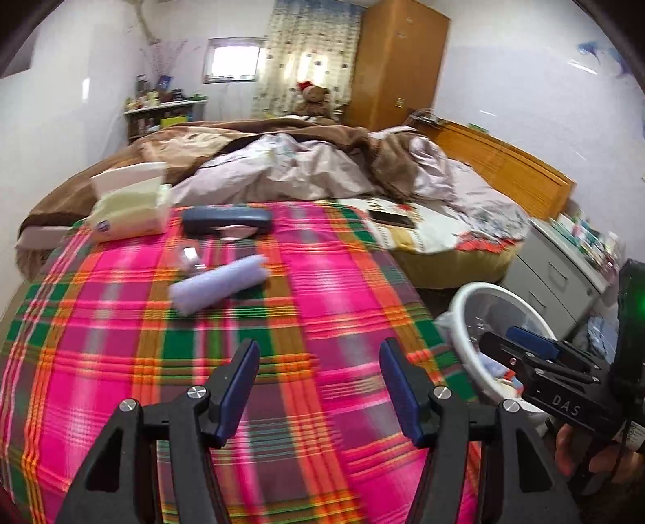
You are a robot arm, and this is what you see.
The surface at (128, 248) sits eleven inches from the camera.
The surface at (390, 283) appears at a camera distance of thirteen inches.
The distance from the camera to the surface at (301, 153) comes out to thirty inches.
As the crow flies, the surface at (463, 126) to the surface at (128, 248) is seventy-five inches.
